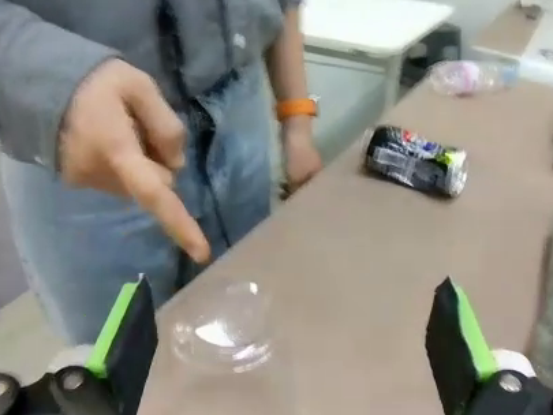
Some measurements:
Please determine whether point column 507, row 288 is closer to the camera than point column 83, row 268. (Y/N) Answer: Y
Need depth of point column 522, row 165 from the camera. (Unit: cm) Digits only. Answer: 57.6
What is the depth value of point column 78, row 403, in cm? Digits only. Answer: 8.8
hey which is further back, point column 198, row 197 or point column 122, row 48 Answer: point column 198, row 197
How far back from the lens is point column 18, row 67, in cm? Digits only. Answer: 30.6
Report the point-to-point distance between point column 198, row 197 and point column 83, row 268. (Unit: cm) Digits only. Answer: 15.7
